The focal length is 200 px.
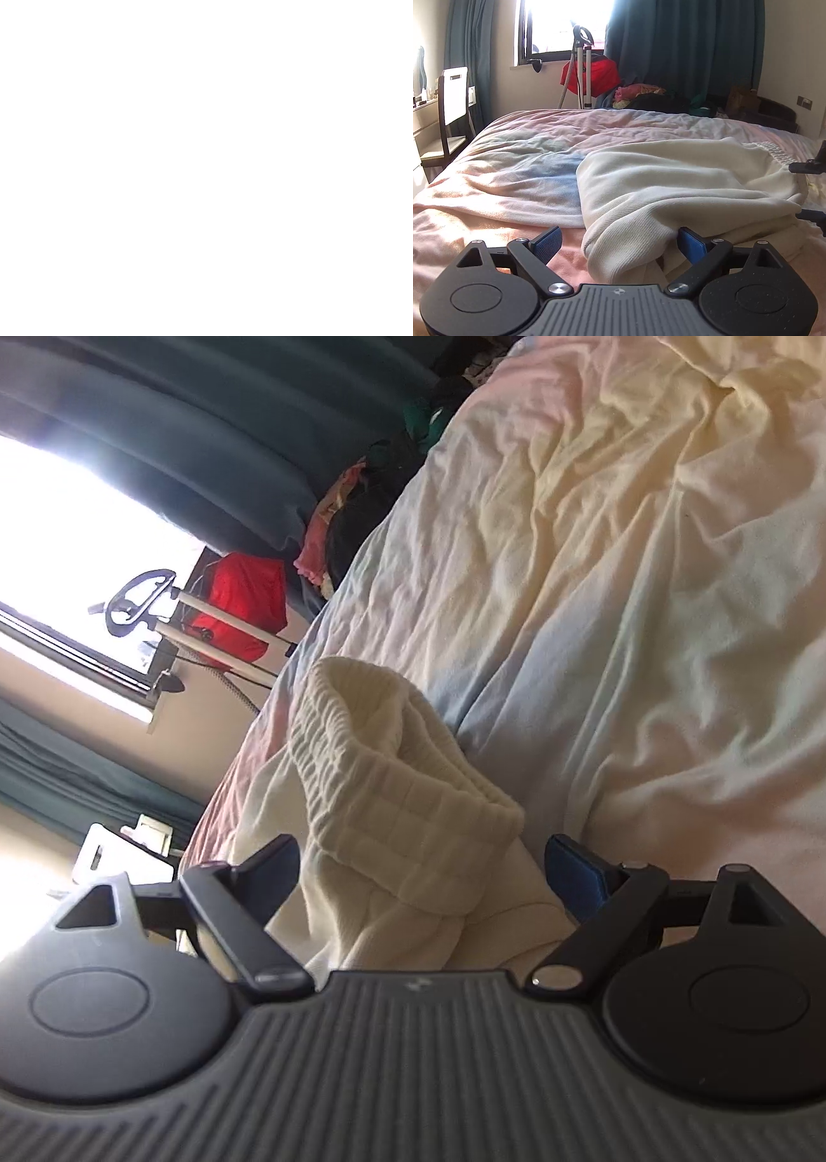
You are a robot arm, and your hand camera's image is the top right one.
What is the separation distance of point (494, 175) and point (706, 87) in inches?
70.35

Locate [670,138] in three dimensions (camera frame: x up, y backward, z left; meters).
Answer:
(0.085, -0.553, -0.141)

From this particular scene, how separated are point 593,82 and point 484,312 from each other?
140.3cm

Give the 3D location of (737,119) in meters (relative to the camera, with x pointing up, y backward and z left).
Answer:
(0.351, -1.229, -0.827)

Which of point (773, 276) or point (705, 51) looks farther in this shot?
point (705, 51)

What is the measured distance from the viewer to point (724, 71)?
1.57m

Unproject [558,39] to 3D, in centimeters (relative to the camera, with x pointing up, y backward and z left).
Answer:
(115.5, -150.2, 53.8)

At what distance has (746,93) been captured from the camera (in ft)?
4.78

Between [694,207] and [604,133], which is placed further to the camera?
[604,133]

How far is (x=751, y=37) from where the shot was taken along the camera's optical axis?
1.38 m

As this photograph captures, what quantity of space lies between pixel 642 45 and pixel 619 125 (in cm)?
118.2

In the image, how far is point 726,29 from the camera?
1366 millimetres

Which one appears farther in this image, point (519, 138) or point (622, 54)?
point (622, 54)

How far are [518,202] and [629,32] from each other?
5.176ft

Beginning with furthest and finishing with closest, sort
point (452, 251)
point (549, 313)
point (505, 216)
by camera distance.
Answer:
point (505, 216) > point (452, 251) > point (549, 313)

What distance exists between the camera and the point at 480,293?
47mm

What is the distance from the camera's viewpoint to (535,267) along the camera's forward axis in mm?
70

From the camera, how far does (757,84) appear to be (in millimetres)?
1628

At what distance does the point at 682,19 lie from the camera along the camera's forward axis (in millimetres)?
1334

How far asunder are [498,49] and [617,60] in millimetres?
1071

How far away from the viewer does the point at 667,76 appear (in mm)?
1580

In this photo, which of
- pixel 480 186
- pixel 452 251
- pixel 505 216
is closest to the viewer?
pixel 452 251

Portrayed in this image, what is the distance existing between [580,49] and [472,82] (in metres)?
1.10
